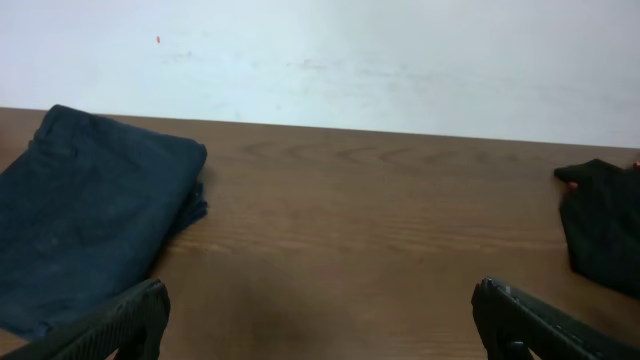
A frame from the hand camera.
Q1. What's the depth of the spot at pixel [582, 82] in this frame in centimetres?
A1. 74.4cm

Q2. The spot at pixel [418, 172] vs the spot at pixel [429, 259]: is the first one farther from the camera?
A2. Yes

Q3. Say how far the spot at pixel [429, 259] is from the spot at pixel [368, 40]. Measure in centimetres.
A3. 42.6cm

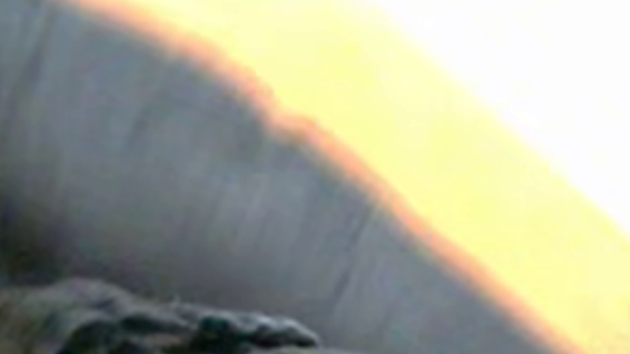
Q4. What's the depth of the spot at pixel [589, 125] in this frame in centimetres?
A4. 60.9cm

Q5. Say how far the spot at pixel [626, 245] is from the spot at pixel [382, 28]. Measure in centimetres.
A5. 29.1cm

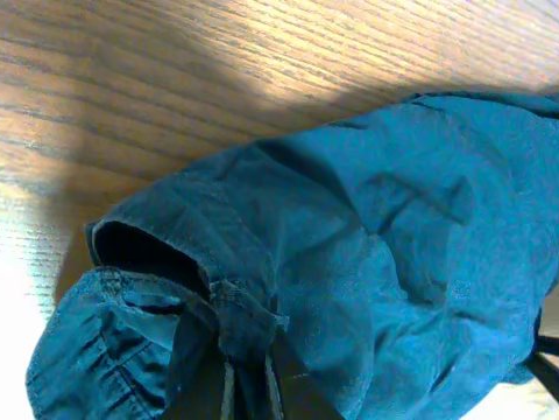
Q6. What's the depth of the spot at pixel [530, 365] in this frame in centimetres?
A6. 35.0cm

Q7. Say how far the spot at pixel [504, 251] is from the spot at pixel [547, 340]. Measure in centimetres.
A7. 9.1cm

